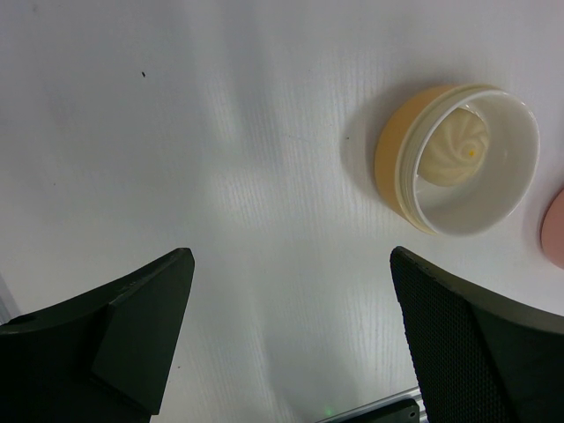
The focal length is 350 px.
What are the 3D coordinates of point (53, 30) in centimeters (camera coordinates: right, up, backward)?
(-13.7, 10.7, -20.0)

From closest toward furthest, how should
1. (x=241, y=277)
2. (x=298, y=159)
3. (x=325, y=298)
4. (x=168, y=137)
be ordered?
(x=168, y=137), (x=298, y=159), (x=241, y=277), (x=325, y=298)

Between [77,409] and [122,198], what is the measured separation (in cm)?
18.9

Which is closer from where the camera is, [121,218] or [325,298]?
[121,218]

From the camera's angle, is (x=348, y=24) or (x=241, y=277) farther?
(x=241, y=277)

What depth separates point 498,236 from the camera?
0.347m

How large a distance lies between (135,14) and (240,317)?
0.239 meters

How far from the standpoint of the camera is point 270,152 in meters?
0.258

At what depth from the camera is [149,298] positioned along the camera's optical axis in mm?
106

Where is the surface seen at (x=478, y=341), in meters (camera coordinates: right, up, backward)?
(0.044, -0.030, -0.079)

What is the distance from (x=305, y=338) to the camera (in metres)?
0.329

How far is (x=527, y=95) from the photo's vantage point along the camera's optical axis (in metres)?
0.299

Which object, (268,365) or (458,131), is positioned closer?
(458,131)

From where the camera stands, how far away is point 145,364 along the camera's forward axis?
103mm

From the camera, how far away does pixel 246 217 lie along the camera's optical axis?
271 mm

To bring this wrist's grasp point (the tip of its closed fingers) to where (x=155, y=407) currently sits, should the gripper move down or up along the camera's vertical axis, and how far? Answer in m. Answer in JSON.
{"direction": "down", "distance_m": 0.045}

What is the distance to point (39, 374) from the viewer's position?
0.202ft

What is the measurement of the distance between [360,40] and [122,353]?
245 mm

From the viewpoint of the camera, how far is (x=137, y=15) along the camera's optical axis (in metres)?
0.208

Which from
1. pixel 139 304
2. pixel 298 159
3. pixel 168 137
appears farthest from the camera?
pixel 298 159

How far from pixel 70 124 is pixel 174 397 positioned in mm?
248

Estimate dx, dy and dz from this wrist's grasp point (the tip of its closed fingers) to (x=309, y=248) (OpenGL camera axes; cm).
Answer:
(1.9, -1.2, -14.6)

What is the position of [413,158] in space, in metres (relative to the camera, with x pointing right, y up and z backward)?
(0.086, 0.037, -0.233)

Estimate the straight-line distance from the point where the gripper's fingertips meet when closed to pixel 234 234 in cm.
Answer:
13.1

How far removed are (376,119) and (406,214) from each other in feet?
0.257

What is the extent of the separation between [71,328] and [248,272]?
0.721 ft

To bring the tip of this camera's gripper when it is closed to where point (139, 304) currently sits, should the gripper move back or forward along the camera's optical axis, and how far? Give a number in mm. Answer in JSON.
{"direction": "back", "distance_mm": 49}
